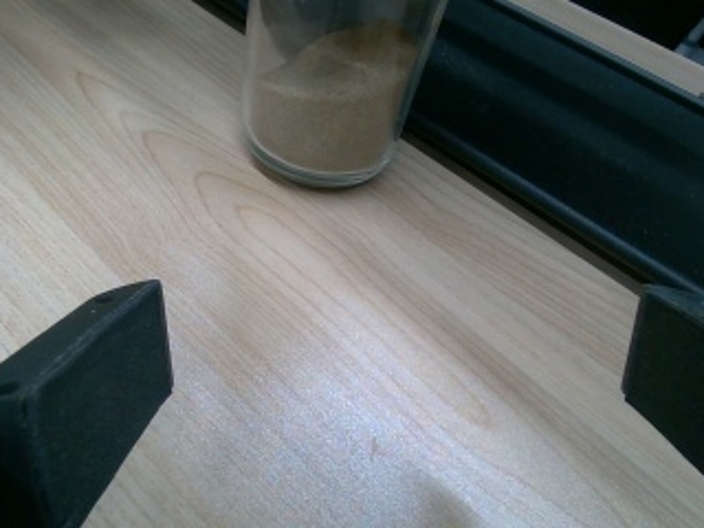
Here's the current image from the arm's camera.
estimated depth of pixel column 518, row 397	5.5in
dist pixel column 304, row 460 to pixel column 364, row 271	2.6in
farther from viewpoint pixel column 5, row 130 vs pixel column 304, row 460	pixel column 5, row 130
